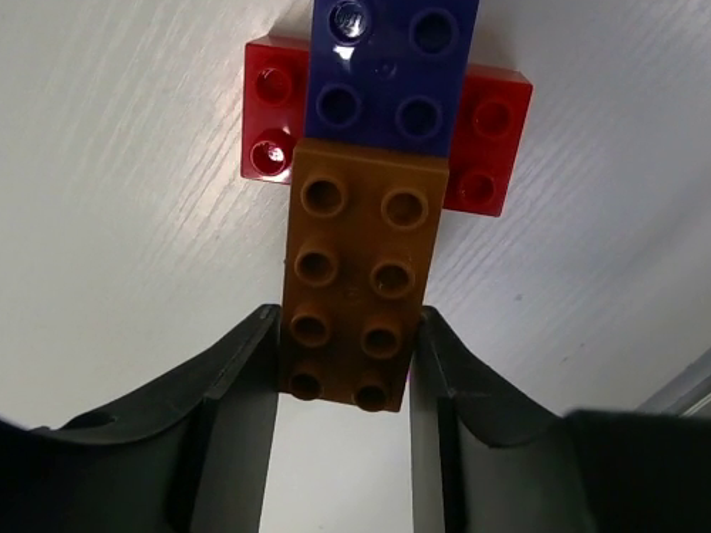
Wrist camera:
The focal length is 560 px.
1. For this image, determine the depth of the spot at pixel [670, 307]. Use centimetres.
16.6 cm
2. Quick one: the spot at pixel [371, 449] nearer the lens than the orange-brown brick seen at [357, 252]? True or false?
False
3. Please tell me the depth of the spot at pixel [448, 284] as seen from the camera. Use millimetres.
167 mm
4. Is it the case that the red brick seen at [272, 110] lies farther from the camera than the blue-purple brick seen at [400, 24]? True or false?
True
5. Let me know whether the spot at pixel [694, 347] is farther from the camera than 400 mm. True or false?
False
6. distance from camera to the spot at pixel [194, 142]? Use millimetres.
151 mm
